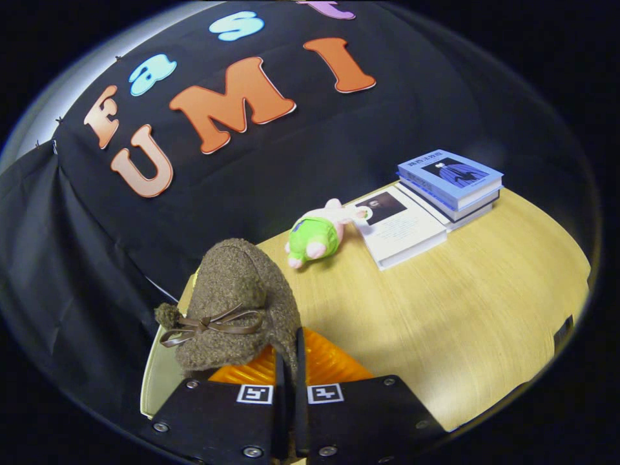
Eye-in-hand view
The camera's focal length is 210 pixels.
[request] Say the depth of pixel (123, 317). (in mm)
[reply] Depth: 607 mm.
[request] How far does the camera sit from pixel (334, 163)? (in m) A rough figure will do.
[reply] About 0.68 m from the camera.
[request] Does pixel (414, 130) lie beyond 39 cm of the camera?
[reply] yes
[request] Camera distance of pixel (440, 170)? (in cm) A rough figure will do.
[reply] 42 cm.
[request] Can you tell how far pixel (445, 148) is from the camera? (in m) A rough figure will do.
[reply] 0.65 m or so.
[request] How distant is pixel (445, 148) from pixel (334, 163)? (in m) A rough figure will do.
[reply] Straight line: 0.47 m.
